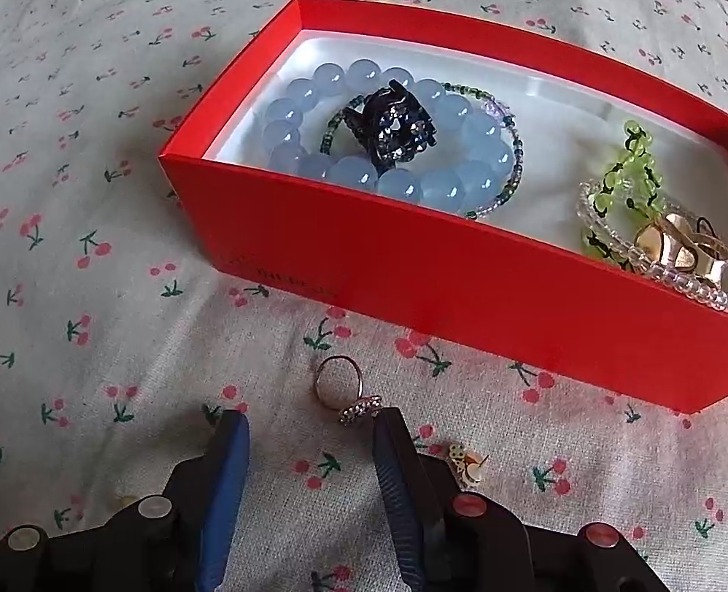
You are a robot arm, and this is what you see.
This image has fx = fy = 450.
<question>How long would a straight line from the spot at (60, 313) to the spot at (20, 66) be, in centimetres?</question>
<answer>27.0</answer>
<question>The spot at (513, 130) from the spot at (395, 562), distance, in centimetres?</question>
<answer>12.7</answer>
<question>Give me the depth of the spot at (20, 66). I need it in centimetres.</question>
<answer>24.0</answer>
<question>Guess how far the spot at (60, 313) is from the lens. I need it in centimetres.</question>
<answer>13.0</answer>
